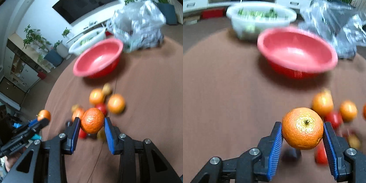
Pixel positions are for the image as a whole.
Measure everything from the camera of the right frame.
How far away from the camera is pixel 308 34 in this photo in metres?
0.360

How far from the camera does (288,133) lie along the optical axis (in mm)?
104

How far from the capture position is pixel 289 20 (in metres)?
0.346

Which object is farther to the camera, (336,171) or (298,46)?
(298,46)

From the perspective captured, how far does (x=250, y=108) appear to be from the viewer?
0.779ft

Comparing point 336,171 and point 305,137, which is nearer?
point 336,171

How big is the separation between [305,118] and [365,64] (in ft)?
1.522

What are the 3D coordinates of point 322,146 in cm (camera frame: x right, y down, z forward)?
(6.8, 8.3, 18.0)

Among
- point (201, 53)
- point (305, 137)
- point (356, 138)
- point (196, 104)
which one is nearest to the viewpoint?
point (305, 137)

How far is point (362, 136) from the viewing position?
215 mm

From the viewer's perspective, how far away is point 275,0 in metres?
1.599

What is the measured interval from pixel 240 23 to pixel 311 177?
1.279 feet

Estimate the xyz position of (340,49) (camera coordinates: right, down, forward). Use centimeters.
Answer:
(18.2, -12.2, 33.4)

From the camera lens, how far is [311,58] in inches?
14.16

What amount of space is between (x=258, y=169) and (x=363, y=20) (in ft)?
1.577

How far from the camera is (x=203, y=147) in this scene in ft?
0.583

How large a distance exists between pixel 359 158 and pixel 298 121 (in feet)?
0.179

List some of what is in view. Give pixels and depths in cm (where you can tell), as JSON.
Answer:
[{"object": "empty red bowl", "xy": [297, 52], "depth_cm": 37.7}, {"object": "crumpled clear plastic bag", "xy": [342, 23]}]
